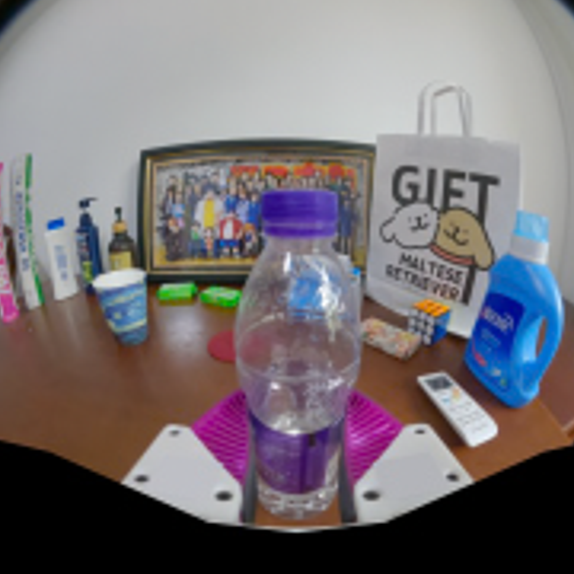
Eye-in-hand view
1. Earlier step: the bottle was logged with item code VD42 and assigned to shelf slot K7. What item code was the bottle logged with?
The bottle was logged with item code VD42.
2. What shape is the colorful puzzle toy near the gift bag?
A cube.
3. Relative to the camera, is point x=483, y=135 nearer than the paper cup at x=122, y=304? Answer yes or no.
No.
4. Looking at this photo, what's the depth of point x=151, y=422 in inches?
10.2 inches.
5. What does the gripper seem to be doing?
Grasping or holding a plastic bottle.
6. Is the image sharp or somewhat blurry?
The image is somewhat blurry and low in resolution.
